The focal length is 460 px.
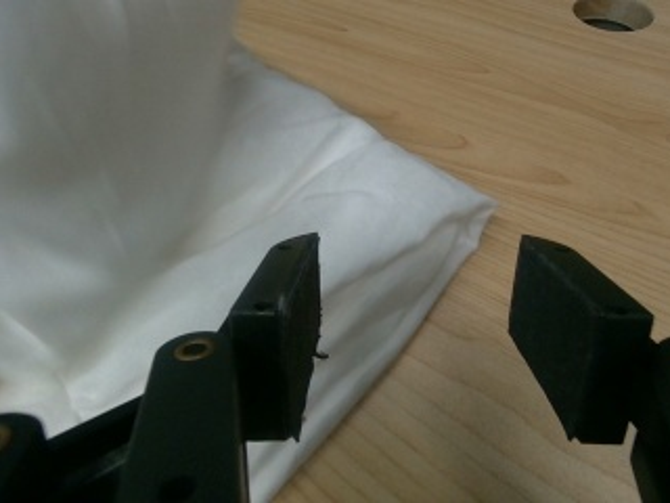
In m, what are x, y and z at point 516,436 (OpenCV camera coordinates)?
(0.057, 0.059, 0.139)

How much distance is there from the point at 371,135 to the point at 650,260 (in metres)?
0.130

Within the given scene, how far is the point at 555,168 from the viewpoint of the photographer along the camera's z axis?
20.6cm

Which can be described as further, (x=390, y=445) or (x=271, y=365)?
(x=390, y=445)

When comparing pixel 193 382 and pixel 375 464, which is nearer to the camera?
pixel 193 382

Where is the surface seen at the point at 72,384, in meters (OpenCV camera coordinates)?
(-0.092, 0.047, 0.167)

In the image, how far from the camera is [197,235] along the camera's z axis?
0.206 m

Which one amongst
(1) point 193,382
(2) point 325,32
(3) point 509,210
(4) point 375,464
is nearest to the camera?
(1) point 193,382

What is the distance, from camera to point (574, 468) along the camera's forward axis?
5.20 inches

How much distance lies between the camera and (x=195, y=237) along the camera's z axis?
20.6 centimetres

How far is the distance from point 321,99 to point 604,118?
5.76 inches

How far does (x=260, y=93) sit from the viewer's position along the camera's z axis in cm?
24.2

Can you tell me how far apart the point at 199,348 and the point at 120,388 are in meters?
0.105

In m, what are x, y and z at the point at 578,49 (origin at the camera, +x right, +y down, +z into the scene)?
(0.147, -0.122, 0.262)

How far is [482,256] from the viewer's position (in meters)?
0.181

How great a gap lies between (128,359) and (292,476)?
7.2 cm

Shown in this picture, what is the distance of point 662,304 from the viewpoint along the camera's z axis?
0.159m

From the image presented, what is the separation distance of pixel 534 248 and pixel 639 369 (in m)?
0.031

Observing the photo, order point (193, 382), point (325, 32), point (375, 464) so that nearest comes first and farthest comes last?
point (193, 382)
point (375, 464)
point (325, 32)

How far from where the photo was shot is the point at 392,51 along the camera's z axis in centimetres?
27.7

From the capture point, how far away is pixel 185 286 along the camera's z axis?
0.601ft

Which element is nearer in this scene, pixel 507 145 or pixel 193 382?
pixel 193 382

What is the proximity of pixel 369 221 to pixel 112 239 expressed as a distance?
105mm
